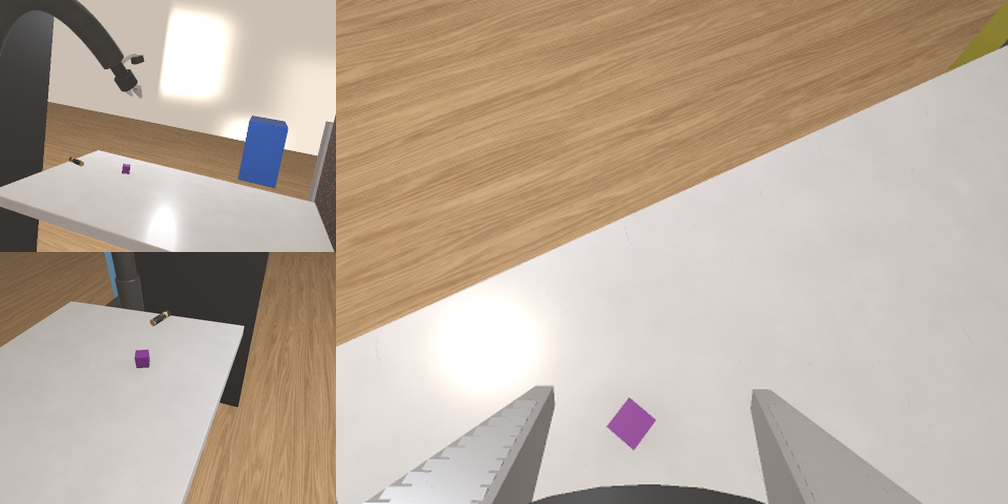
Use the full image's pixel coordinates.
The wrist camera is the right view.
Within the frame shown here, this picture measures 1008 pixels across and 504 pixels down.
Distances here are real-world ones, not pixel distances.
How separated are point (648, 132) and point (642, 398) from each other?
99.8 centimetres

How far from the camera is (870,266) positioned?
43.5 centimetres

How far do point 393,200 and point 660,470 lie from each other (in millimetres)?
1082

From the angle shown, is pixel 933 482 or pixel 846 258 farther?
pixel 846 258

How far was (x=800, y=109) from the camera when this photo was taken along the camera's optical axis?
1.325m

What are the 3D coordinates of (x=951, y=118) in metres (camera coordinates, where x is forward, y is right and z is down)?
(0.519, 0.331, -0.158)

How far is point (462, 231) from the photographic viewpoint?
1088 mm

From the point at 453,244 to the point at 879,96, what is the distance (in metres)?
1.317

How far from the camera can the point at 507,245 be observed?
1.083 meters

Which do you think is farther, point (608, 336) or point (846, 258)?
point (846, 258)

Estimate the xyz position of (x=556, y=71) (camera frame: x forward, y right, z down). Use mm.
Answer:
(1311, -351, -545)

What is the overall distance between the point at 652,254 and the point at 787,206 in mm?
151

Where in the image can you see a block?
(631, 423)

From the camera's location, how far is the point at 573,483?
341mm

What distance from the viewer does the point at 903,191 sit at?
47.3cm

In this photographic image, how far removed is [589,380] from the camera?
1.222 ft

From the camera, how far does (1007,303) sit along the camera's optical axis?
431 millimetres
